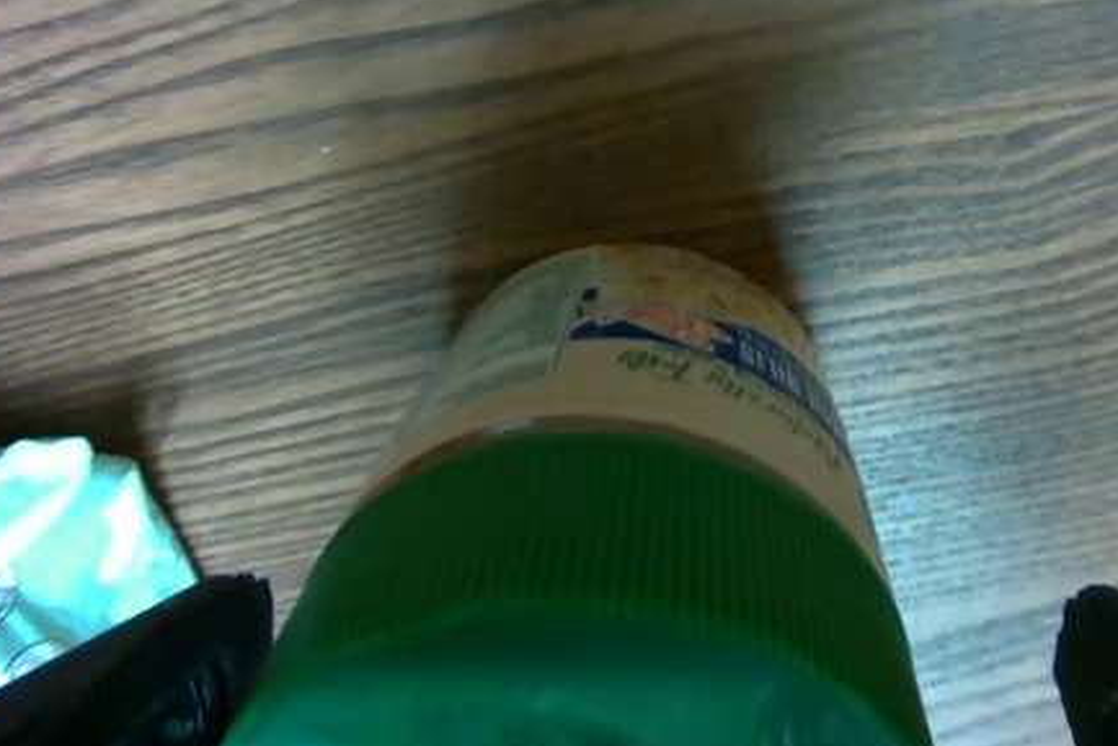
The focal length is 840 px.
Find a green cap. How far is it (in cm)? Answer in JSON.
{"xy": [597, 613], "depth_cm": 6.5}
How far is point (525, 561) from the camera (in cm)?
6.9
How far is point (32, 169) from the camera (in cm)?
13.6
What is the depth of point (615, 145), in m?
0.132
